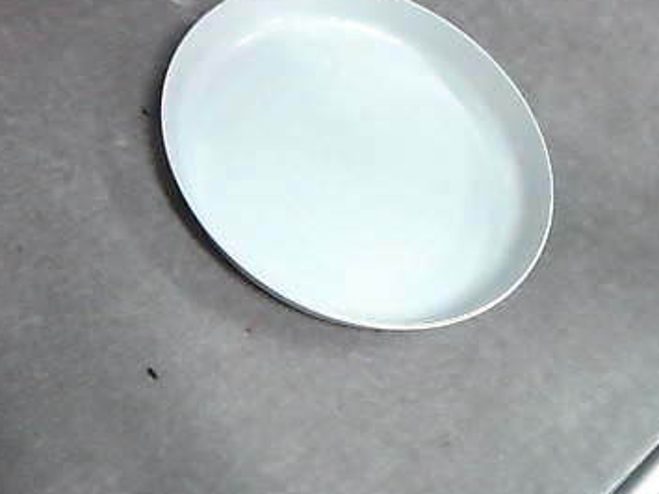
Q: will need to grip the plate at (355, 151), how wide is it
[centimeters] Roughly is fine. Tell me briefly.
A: I'd say 19 centimetres.
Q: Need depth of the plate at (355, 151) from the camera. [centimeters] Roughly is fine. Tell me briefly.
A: The plate at (355, 151) sits about 40 centimetres away.
